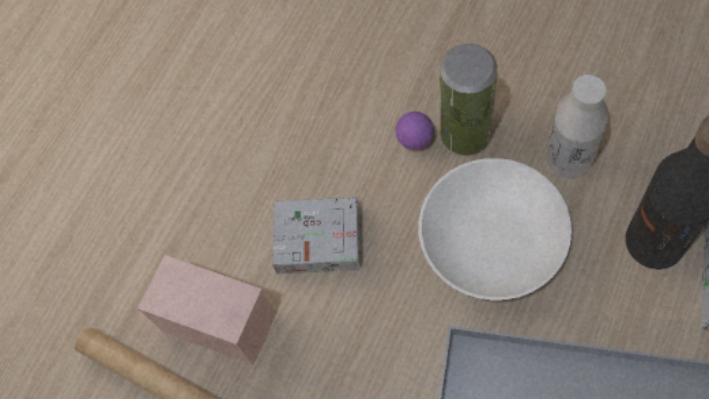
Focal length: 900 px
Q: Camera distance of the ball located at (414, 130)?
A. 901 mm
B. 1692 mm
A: A
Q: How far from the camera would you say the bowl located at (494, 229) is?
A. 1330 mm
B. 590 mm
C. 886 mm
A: C
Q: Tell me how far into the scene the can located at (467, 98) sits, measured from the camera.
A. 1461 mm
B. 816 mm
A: B
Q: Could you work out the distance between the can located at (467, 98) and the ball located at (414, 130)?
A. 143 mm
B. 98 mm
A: B
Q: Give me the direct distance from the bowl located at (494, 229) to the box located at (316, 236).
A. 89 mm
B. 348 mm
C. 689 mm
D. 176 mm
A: D
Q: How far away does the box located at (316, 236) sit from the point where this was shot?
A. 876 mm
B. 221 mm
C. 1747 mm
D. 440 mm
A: A
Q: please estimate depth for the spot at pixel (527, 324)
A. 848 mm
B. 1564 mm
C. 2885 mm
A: A
